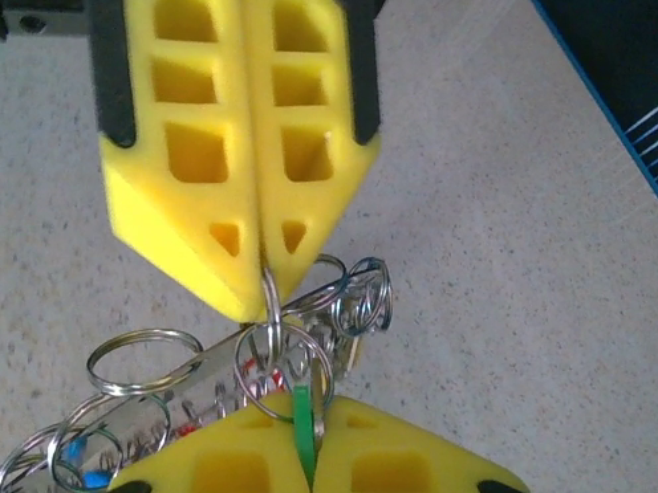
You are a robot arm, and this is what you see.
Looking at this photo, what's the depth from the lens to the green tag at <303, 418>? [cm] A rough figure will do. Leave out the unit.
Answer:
8
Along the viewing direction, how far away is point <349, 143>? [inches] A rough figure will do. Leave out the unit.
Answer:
4
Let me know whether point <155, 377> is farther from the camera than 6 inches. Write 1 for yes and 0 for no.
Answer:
1
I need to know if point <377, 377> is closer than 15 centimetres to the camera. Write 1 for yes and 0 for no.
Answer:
0
